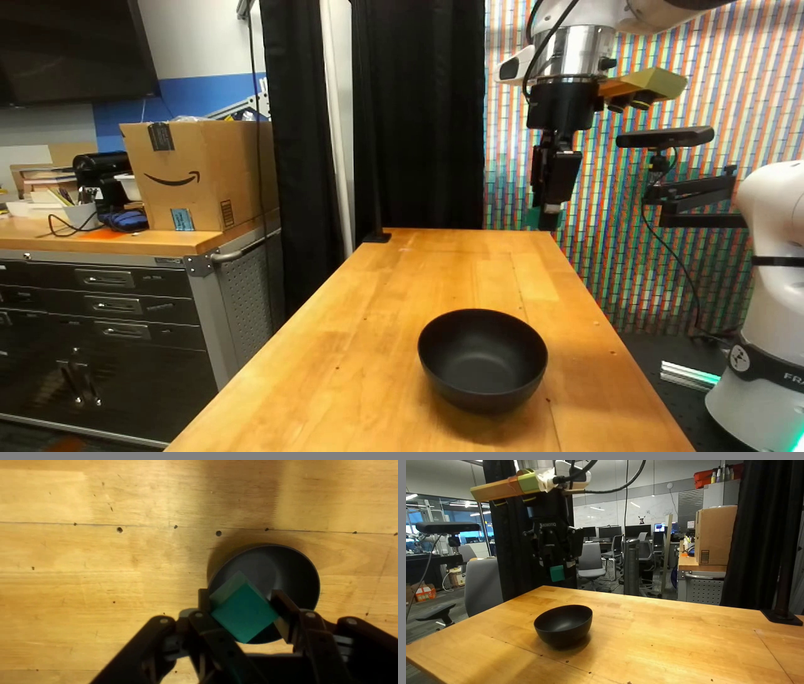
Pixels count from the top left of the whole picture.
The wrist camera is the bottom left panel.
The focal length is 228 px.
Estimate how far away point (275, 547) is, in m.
0.325
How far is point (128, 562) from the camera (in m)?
0.386
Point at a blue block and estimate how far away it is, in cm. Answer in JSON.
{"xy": [245, 612], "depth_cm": 14.7}
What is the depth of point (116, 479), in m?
0.336
